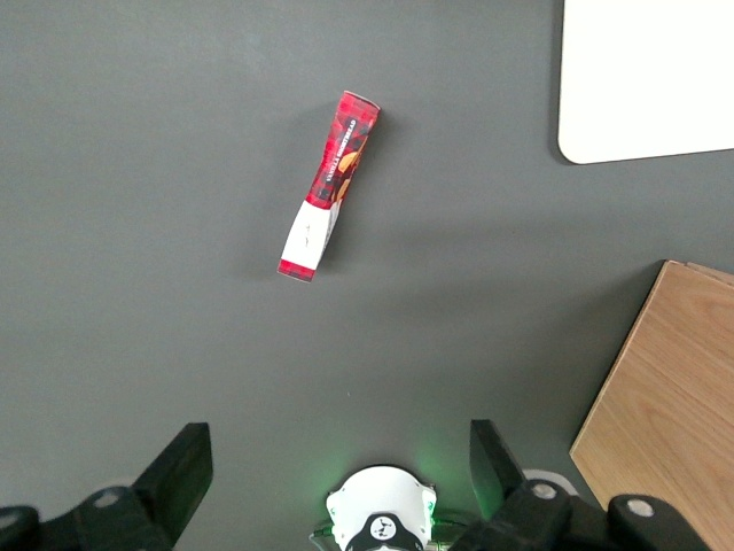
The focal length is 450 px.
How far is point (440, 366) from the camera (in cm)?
67.0
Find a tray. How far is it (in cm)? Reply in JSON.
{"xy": [642, 80], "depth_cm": 53.9}
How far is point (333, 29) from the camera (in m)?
0.515
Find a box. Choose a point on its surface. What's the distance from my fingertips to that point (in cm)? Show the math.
Where the fingertips would meet: at (337, 424), depth ≈ 16.3 cm
Box: at (327, 189), depth ≈ 49.2 cm
Ahead = object depth - fingertip depth = 49.2 - 16.3 = 32.9 cm
Right of the fingertips ≈ -3.5 cm
Down from the fingertips ≈ -15.3 cm
Straight-line distance = √(ahead² + right² + down²) = √(32.9² + (-3.5)² + (-15.3)²) = 36.5 cm
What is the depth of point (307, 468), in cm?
73.4
